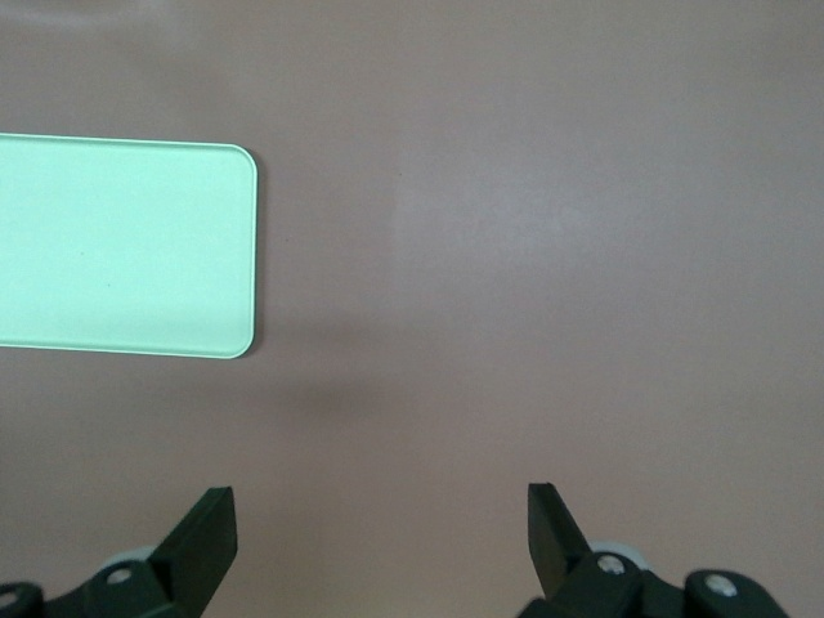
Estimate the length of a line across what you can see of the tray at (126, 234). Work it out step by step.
Real size: about 26.8 cm
Edges: (121, 351), (131, 141)
Size in the image = sqrt((131 - 121)^2 + (351 - 141)^2) = 210 px
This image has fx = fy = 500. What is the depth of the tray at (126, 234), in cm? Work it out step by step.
Depth = focal length * real size / size in the image = 500 * 26.8 / 210 = 63.8 cm
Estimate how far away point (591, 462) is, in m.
0.65
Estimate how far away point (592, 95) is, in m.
0.60
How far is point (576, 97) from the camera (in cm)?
59.8
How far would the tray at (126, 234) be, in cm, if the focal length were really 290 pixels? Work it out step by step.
Depth = focal length * real size / size in the image = 290 * 26.8 / 210 = 37.0 cm
